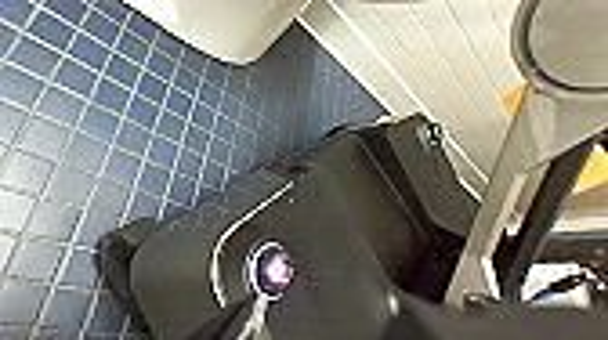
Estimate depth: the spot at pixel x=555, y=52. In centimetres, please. That's 27.4 cm.
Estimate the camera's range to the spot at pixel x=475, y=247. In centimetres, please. Approximately 39.9 cm.
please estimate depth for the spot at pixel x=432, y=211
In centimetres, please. The spot at pixel x=432, y=211 sits about 59.1 cm away.
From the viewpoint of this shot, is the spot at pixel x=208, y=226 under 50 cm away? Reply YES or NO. YES
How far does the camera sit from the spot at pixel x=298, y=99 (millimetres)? 888 mm from the camera.
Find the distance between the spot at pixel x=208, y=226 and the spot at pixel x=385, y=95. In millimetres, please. Straight line: 1030 mm.
